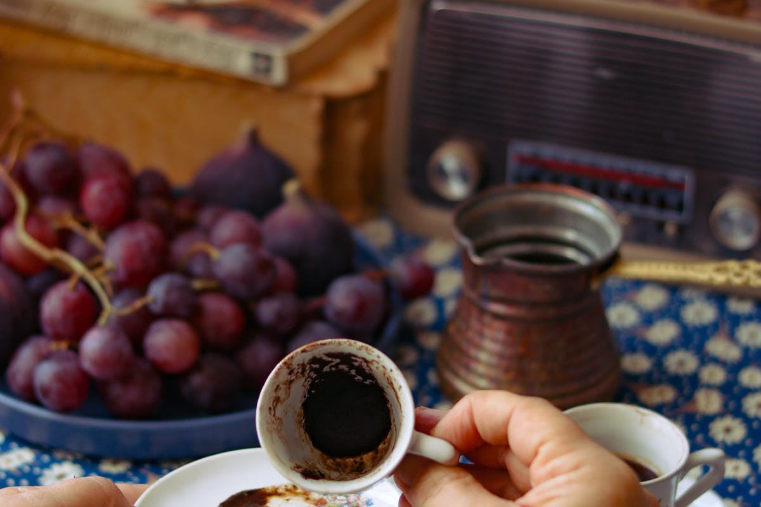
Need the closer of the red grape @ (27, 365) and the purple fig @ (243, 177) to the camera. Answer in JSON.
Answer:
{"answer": "red grape"}
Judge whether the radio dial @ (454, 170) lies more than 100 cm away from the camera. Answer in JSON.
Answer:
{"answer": false}
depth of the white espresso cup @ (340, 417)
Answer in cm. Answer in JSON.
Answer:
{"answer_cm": 47.7}
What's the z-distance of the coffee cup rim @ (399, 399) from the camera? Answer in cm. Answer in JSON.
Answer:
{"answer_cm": 46.3}
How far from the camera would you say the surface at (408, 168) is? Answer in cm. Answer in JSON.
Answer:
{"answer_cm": 74.4}
